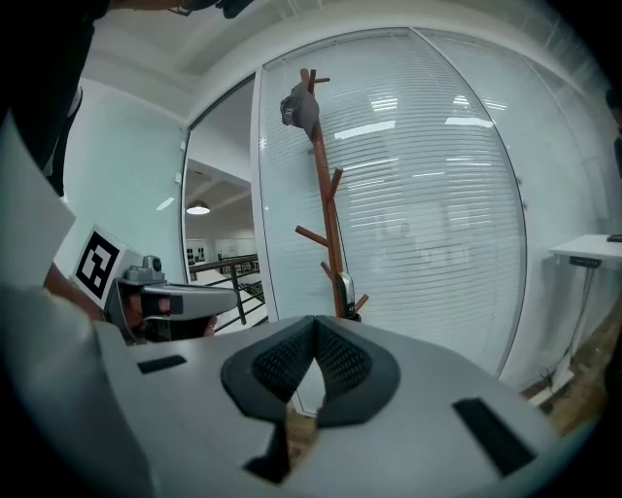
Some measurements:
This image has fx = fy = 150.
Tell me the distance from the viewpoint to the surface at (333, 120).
Its depth is about 47.7 centimeters.
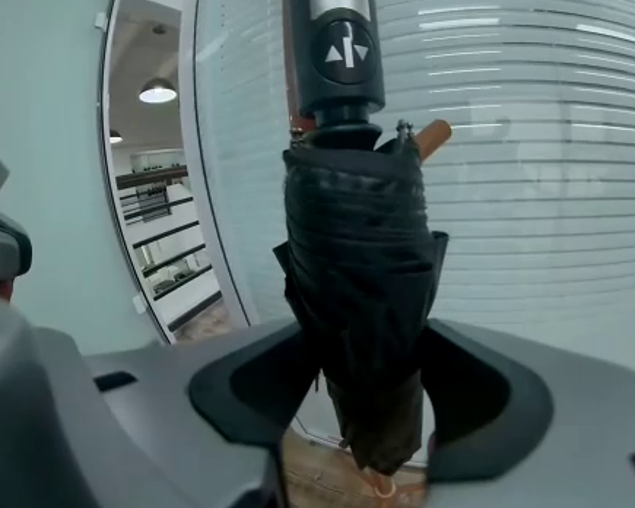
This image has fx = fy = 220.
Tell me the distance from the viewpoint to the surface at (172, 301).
Its depth is about 155.4 centimeters.
